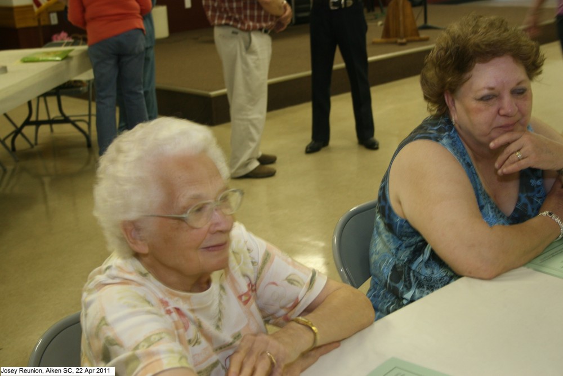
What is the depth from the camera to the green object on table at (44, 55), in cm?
438.3
